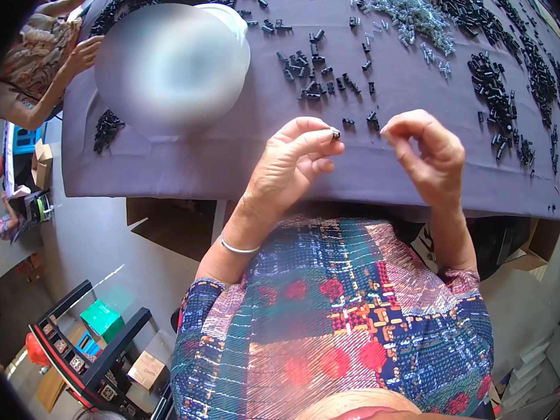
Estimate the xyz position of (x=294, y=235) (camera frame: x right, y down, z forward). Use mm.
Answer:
(19, 32, 275)

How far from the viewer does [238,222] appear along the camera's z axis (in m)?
0.258

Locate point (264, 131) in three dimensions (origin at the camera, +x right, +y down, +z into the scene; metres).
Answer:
(-0.023, -0.109, 0.286)

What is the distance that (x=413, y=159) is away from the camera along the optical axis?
0.562ft

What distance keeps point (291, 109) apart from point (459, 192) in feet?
0.762

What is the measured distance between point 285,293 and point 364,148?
8.37 inches

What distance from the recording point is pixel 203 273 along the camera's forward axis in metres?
0.296

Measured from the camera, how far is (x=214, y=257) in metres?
0.286

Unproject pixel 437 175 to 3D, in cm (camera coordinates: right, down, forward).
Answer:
(14.7, -3.3, 16.1)

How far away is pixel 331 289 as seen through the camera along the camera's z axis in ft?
0.674

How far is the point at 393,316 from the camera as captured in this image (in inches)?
6.27

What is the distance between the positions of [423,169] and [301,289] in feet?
0.554

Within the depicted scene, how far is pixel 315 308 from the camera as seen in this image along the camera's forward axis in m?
0.185

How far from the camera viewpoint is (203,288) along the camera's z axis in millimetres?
265

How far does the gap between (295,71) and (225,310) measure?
32.8 cm

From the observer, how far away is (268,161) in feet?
0.723
